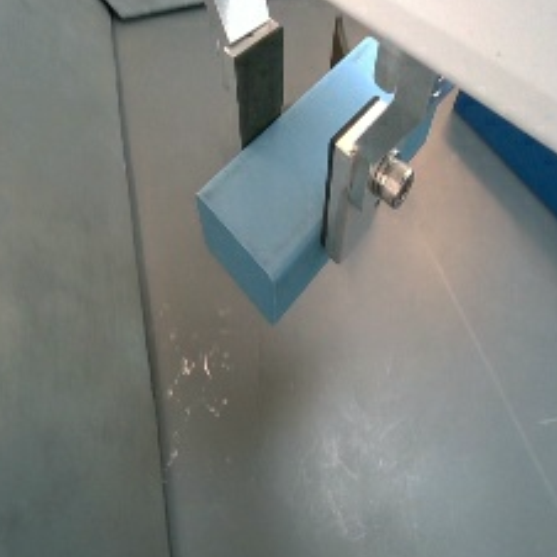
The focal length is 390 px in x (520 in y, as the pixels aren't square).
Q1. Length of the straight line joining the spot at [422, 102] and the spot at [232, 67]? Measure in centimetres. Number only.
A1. 6.3

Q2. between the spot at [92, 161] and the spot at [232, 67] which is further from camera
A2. spot at [92, 161]

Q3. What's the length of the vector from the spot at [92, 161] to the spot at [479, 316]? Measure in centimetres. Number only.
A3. 34.6

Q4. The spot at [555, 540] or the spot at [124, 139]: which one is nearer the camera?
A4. spot at [555, 540]

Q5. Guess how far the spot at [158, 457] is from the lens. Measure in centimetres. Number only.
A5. 25.7

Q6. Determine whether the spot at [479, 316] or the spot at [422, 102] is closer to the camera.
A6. spot at [422, 102]

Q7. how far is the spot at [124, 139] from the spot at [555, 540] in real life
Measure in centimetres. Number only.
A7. 43.7

